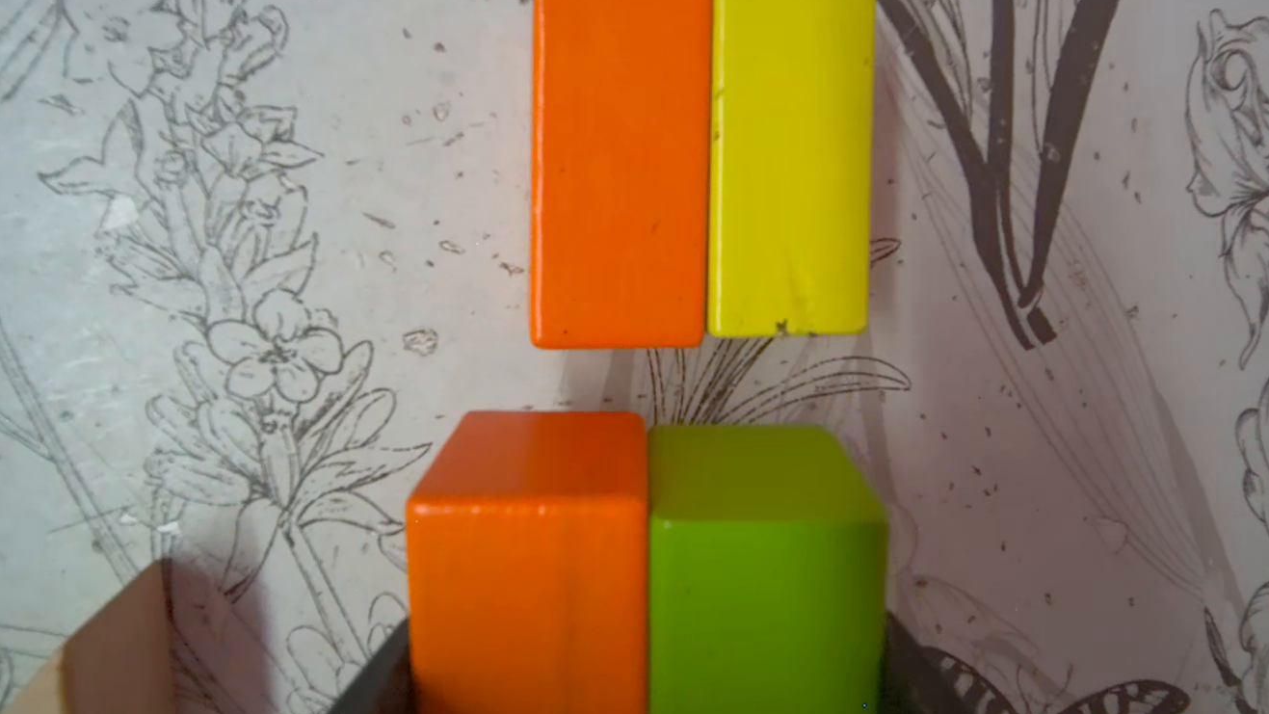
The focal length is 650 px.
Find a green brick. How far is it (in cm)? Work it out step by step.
Position in the image: (767, 648)
Edge pixels: (649, 649), (883, 649)
Size in pixels = 883 - 649 = 234 px
True size ≈ 2.9 cm
Distance from the camera = focal length × true size / size in pixels = 650 × 2.9 / 234 = 8.1 cm
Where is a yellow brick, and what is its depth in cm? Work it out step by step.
Position in the image: (790, 148)
Edge pixels: (711, 151), (871, 153)
Size in pixels = √((871 - 711)² + (153 - 151)²) = 160 px
True size ≈ 2.9 cm
Distance from the camera = focal length × true size / size in pixels = 650 × 2.9 / 160 = 11.8 cm
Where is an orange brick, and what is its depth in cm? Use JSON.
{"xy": [616, 153], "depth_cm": 10.7}
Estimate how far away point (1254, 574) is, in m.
0.176
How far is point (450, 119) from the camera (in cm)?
13.1
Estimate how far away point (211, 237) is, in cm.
12.4
